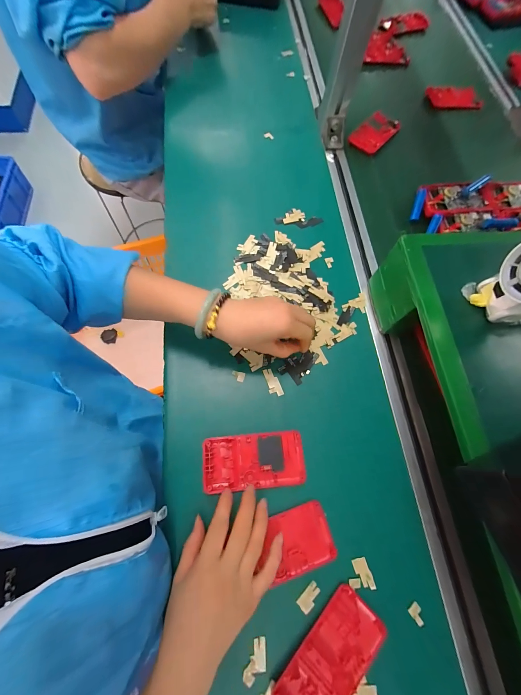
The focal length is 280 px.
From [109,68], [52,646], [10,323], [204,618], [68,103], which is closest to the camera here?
[52,646]

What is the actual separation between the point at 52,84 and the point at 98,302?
1.954ft

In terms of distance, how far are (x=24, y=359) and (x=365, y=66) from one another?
87.1 cm

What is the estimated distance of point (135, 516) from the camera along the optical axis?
232 mm

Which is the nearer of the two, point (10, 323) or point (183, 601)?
point (10, 323)

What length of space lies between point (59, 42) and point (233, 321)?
55.8cm

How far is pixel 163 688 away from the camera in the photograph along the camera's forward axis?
227 mm

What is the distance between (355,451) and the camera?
454 millimetres

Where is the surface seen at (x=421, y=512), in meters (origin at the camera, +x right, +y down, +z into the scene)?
(0.227, 0.232, 0.392)

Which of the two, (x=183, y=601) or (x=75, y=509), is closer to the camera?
(x=75, y=509)

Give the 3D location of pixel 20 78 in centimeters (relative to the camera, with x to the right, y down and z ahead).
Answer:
(-109.2, -122.4, 127.2)

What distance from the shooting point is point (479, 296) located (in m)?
0.307

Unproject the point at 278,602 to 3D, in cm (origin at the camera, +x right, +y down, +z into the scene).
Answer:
(1.9, 27.9, 30.4)

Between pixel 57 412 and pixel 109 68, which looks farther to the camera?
pixel 109 68

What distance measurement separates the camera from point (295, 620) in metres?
0.296

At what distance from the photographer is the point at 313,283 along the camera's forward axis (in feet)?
1.416

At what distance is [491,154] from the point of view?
634 mm

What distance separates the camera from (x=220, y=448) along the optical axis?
0.346 metres

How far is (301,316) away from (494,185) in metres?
0.479

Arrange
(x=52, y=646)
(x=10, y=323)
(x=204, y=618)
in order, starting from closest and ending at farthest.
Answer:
(x=52, y=646), (x=10, y=323), (x=204, y=618)

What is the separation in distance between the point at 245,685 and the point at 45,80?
1.017 meters

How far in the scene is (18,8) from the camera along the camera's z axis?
440mm

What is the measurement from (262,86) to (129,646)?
0.881 m
